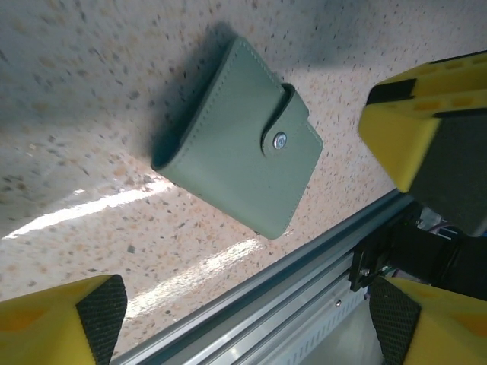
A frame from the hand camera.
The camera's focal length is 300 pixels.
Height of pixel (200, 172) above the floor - 18 millimetres
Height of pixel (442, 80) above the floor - 77 millimetres
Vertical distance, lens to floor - 124 millimetres
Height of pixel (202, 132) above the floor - 18 millimetres
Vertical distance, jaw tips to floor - 72 millimetres
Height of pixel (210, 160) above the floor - 18 millimetres
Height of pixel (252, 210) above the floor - 17 millimetres
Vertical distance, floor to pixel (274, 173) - 16 millimetres
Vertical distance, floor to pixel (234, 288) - 0 millimetres
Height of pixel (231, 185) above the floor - 17 millimetres
